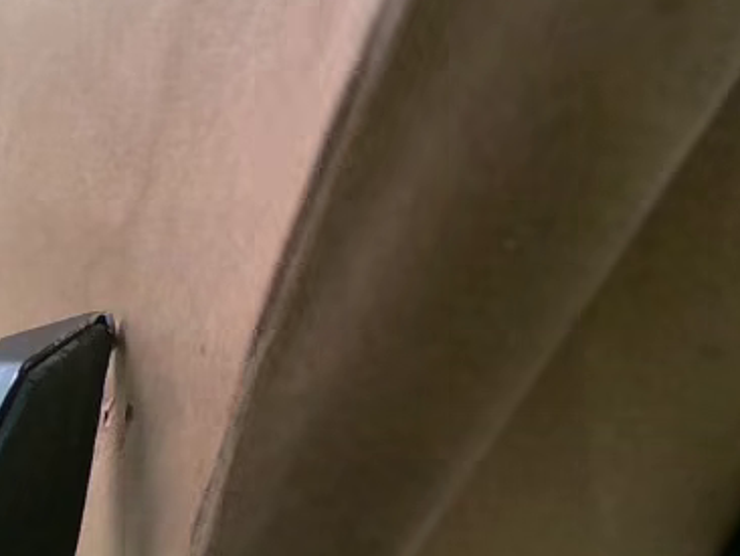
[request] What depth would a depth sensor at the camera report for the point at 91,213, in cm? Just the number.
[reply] 11.1
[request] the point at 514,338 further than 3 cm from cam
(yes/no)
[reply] yes
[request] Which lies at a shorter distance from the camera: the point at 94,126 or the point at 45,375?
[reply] point at 45,375
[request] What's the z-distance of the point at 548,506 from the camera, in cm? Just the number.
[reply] 7.5
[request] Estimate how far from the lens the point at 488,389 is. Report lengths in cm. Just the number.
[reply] 6.6
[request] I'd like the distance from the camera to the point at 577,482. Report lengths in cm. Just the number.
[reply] 7.4
